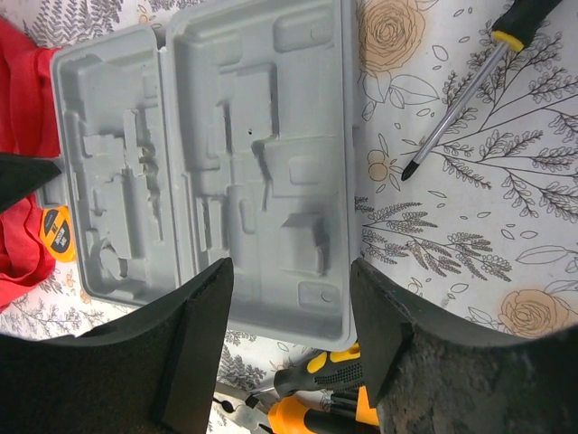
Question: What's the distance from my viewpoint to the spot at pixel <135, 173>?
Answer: 271 millimeters.

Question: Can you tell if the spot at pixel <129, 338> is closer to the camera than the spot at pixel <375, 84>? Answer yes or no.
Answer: Yes.

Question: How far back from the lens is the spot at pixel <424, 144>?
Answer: 177 millimeters.

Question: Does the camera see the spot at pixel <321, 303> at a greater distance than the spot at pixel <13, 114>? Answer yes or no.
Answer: No.

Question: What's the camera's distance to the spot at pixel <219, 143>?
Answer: 239 millimeters.

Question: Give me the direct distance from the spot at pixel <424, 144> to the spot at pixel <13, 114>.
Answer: 335 millimeters.

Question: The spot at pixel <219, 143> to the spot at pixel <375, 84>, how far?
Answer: 108 millimeters.

